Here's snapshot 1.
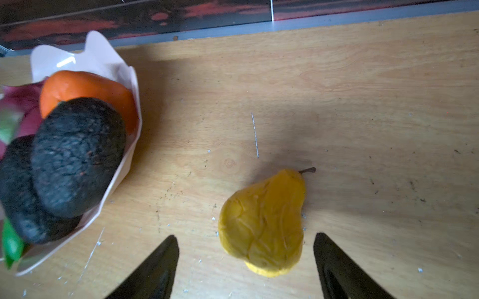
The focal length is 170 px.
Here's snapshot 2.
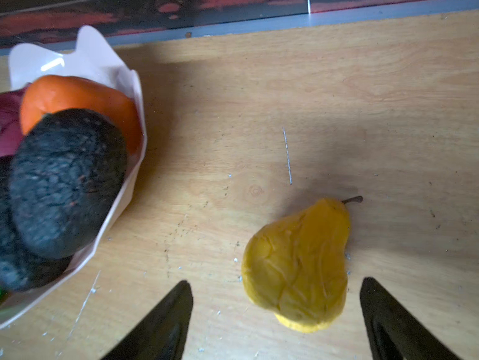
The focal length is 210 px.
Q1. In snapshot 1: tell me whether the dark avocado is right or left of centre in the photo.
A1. left

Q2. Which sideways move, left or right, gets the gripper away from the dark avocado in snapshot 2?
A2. right

